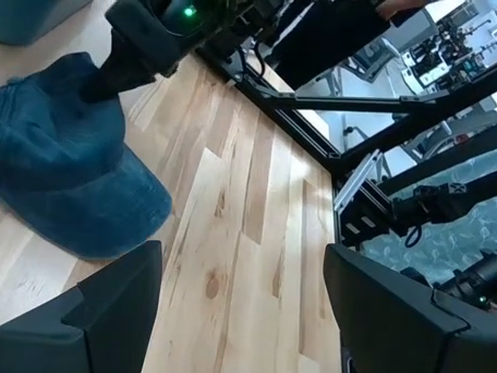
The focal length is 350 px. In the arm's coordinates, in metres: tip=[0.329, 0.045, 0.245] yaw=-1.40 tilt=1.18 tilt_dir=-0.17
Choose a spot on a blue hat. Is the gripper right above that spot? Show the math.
Blue hat: pixel (33, 142)
Where the gripper would land: below the picture
Gap right in the picture: about -0.070 m
Gap up in the picture: about 0.171 m
Picture right, in the arm's axes = (cos(yaw), sin(yaw)) = (cos(-1.40), sin(-1.40)) = (0.170, -0.985)
Picture up, in the arm's axes = (-sin(yaw), cos(yaw)) = (0.985, 0.170)
Move = gap right * picture right + gap up * picture up = -0.070 * (0.170, -0.985) + 0.171 * (0.985, 0.170) = (0.157, 0.098) m
Goal = tip + move = (0.329, 0.045) + (0.157, 0.098) = (0.486, 0.143) m
Distance to move = sqrt(0.157^2 + 0.098^2) = 0.185 m
Lined up (within 0.02 m)? 0.185 >= 0.02, so no
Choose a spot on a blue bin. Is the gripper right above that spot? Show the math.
Blue bin: pixel (11, 21)
Where the gripper would land: below the picture
Gap right in the picture: about -0.138 m
Gap up in the picture: about 0.302 m
Picture right, in the arm's axes = (cos(yaw), sin(yaw)) = (cos(-1.40), sin(-1.40)) = (0.170, -0.985)
Picture up, in the arm's axes = (-sin(yaw), cos(yaw)) = (0.985, 0.170)
Move = gap right * picture right + gap up * picture up = -0.138 * (0.170, -0.985) + 0.302 * (0.985, 0.170) = (0.274, 0.187) m
Goal = tip + move = (0.329, 0.045) + (0.274, 0.187) = (0.603, 0.232) m
Distance to move = sqrt(0.274^2 + 0.187^2) = 0.332 m
Lined up (within 0.02 m)? 0.332 >= 0.02, so no
